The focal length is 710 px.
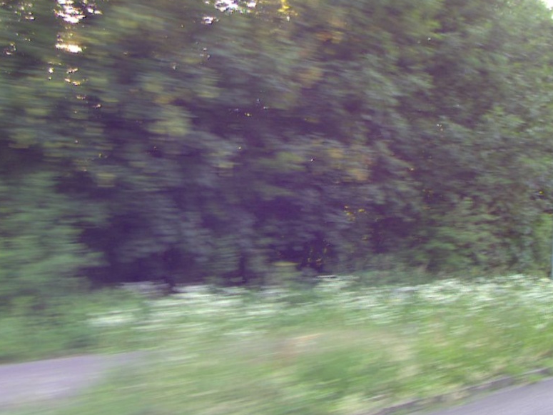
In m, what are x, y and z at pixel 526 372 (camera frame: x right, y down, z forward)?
(3.09, 2.00, 9.26)

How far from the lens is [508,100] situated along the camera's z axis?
833 inches

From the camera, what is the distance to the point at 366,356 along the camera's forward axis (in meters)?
7.40

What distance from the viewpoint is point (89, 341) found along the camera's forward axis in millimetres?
9982

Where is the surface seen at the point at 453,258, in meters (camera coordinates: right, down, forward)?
(4.42, 1.29, 18.77)

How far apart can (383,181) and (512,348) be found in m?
8.30

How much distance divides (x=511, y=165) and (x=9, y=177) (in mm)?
13587

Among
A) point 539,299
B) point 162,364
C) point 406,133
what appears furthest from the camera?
point 406,133

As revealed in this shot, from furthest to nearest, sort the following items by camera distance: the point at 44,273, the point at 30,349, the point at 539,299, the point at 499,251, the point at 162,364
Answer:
the point at 499,251 > the point at 539,299 > the point at 44,273 > the point at 30,349 > the point at 162,364

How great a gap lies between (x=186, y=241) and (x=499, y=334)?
18.9ft

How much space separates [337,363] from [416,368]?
116 centimetres

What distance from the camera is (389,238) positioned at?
19102 mm

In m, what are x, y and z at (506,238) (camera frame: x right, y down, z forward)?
(7.25, 1.01, 23.92)

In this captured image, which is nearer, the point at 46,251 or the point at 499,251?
the point at 46,251

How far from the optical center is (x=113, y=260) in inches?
575

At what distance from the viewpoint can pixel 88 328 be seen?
10060 millimetres

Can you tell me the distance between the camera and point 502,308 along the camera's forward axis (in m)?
10.4

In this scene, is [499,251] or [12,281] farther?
[499,251]

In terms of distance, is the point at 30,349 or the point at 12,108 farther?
the point at 12,108

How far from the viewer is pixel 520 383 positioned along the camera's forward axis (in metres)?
8.83

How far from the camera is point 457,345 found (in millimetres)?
9258

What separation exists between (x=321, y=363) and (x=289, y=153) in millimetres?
7197

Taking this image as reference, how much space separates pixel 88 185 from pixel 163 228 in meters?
1.56
